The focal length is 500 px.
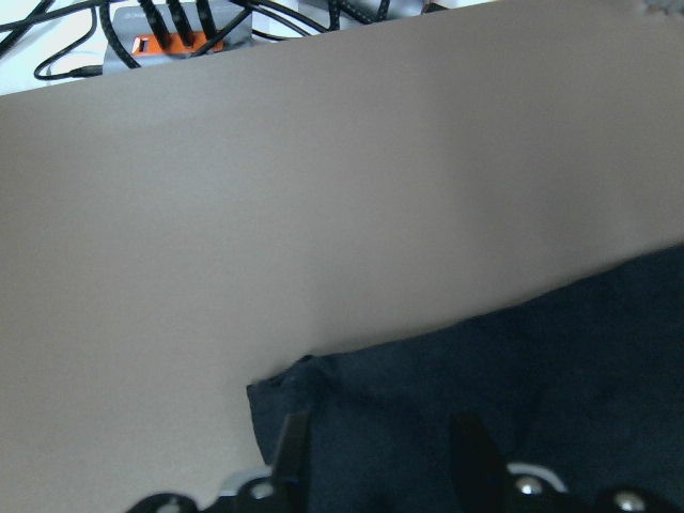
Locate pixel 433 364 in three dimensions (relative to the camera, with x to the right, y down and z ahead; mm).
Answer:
(40, 47, 221)

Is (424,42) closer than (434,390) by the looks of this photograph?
No

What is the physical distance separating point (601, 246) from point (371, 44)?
6.38 inches

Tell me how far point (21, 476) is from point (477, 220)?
0.793 ft

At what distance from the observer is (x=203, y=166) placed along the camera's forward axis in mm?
262

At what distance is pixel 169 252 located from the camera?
0.25m

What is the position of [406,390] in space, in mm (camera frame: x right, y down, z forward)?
(28, 57, 217)

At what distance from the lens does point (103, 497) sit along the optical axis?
8.57 inches

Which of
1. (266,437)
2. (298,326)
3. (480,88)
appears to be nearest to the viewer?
(266,437)

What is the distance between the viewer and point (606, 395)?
214 mm

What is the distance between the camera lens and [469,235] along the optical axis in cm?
24.2

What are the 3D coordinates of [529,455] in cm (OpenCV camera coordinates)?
(7.8, 8.2, 20.7)

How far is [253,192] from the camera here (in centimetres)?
25.5

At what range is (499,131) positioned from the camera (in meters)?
0.26

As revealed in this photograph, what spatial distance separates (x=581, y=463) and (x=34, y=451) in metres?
0.24

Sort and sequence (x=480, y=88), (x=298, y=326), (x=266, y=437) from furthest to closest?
(x=480, y=88) > (x=298, y=326) > (x=266, y=437)

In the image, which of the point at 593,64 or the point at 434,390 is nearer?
the point at 434,390

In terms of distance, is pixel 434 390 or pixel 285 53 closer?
pixel 434 390

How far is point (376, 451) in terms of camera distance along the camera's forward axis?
20.5cm

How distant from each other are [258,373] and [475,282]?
0.361ft

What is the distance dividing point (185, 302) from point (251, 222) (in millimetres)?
51

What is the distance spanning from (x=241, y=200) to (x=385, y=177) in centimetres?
7.5

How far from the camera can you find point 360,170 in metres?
0.26
